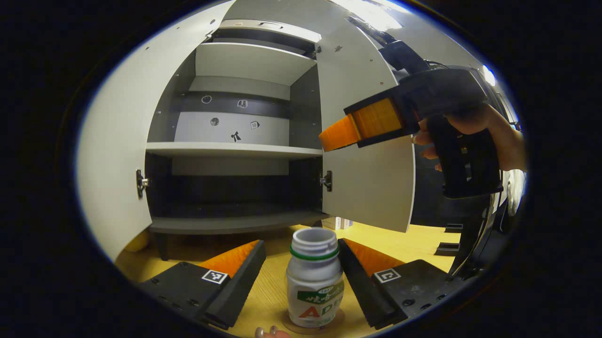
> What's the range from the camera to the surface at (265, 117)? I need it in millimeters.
631 millimeters
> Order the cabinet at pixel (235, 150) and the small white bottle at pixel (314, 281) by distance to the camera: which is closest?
the small white bottle
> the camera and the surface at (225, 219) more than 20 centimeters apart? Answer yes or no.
yes
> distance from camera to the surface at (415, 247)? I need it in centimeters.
31.7 centimeters
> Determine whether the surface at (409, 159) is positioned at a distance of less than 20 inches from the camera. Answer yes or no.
yes
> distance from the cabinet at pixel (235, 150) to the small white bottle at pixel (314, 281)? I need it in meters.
0.313 meters
